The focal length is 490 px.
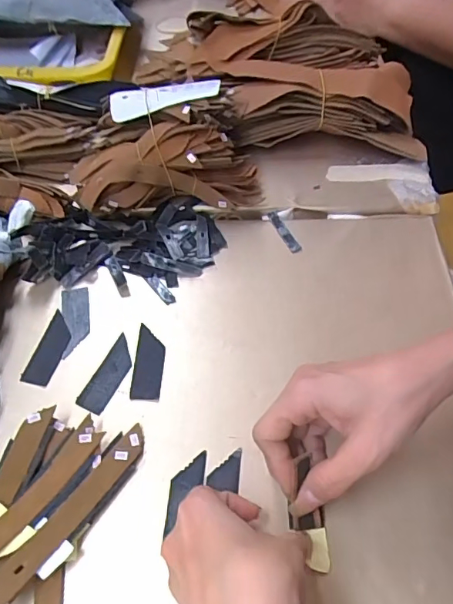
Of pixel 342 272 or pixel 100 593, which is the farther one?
pixel 342 272

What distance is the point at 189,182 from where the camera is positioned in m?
0.455

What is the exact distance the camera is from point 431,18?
612 mm

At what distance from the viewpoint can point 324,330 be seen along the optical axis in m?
0.404

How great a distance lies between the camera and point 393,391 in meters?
0.279

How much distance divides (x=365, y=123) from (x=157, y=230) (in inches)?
9.66

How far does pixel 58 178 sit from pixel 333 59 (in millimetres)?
325

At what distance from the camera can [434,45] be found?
616mm

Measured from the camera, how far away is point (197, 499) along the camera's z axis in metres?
0.259

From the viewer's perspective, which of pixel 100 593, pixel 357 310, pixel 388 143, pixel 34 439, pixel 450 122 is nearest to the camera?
pixel 100 593

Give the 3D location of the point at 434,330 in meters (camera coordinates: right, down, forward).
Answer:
(0.168, 0.023, 0.394)

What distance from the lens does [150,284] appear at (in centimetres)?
42.7

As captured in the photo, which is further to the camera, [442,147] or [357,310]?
[442,147]

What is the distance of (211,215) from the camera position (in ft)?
1.566

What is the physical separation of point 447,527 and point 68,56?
639 mm

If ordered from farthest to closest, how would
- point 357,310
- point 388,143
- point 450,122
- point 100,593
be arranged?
point 450,122
point 388,143
point 357,310
point 100,593

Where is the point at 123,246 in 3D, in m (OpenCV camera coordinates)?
(-0.095, -0.051, 0.447)

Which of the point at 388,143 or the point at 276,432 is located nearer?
the point at 276,432

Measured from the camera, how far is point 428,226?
0.457 m

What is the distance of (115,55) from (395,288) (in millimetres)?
419

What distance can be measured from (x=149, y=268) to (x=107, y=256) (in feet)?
0.142

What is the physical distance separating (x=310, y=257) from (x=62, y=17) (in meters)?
0.430

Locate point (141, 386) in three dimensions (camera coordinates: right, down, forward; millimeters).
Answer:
(-65, 64, 370)
